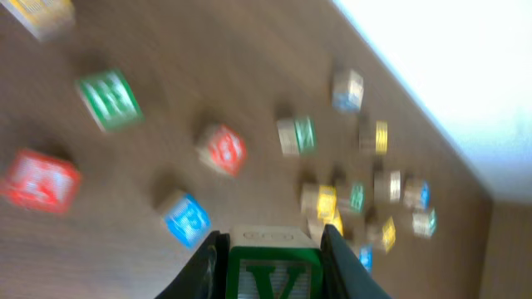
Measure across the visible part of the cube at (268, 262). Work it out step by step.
Physical size ≈ 2.6 cm
Edge pixels: (228, 262), (321, 262)
Apparent size = 321 - 228 = 93 px
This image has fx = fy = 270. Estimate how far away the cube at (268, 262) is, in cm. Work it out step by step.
Depth = focal length × physical size / apparent size = 270 × 2.6 / 93 = 7.5 cm
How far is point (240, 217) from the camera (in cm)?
30.4
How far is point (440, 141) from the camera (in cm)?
61.0
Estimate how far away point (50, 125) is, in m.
0.20
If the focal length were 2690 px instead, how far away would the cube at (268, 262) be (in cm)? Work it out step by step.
Depth = focal length × physical size / apparent size = 2690 × 2.6 / 93 = 75.2 cm
